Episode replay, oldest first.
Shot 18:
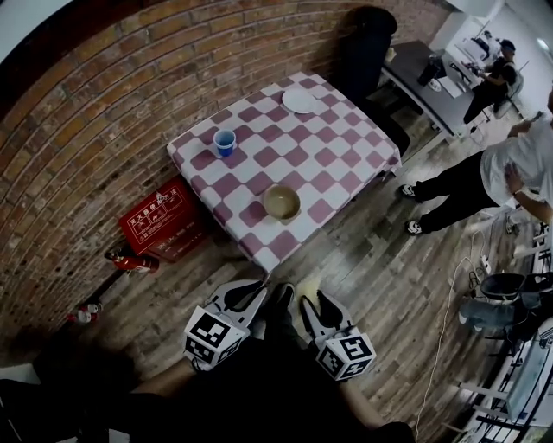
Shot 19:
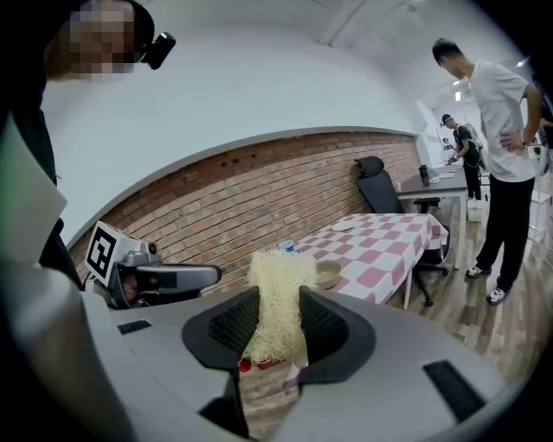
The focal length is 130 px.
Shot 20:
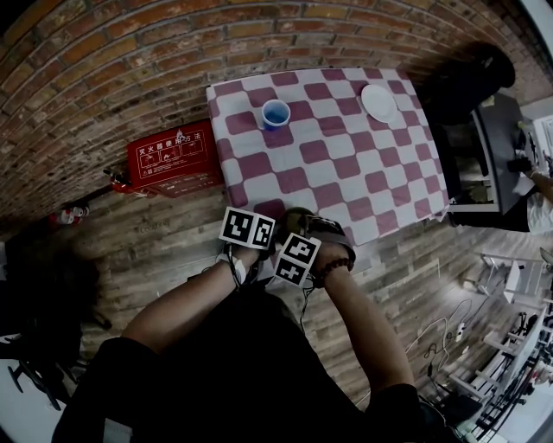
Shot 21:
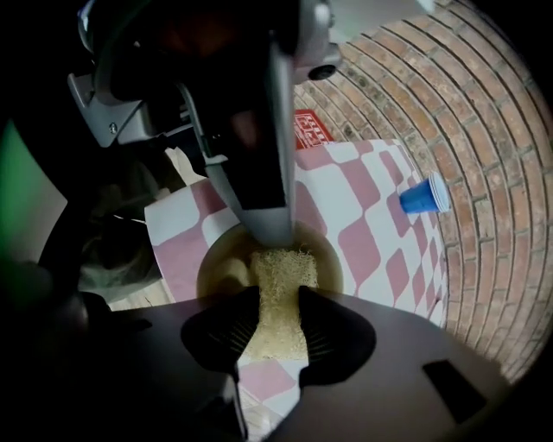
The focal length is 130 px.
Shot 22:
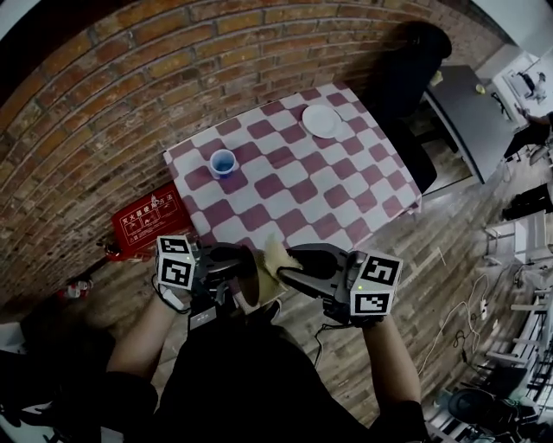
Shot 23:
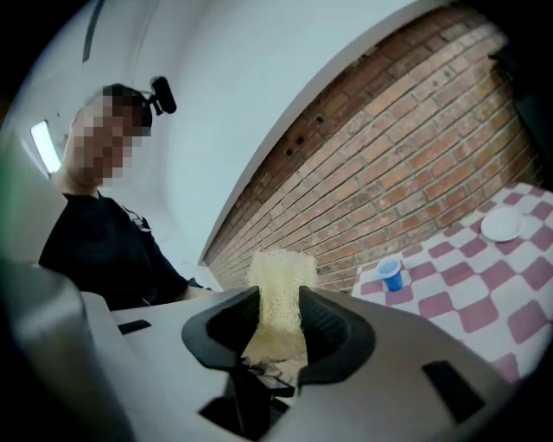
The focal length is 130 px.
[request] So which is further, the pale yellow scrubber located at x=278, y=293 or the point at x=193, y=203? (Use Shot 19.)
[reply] the point at x=193, y=203
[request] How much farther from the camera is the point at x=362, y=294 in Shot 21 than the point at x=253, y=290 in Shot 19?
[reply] 59 mm
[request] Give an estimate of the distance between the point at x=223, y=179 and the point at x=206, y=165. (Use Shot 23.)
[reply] 224 mm
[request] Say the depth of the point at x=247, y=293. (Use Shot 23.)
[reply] 80 mm
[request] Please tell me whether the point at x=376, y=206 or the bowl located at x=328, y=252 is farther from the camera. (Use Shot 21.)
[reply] the point at x=376, y=206
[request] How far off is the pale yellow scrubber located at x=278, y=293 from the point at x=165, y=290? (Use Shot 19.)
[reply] 135 mm
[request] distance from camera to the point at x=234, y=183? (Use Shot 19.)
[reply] 765 mm
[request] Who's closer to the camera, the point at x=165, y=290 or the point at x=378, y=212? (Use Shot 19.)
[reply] the point at x=165, y=290
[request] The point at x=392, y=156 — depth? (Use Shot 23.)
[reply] 350 mm
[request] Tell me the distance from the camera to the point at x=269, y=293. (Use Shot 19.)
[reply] 106 mm
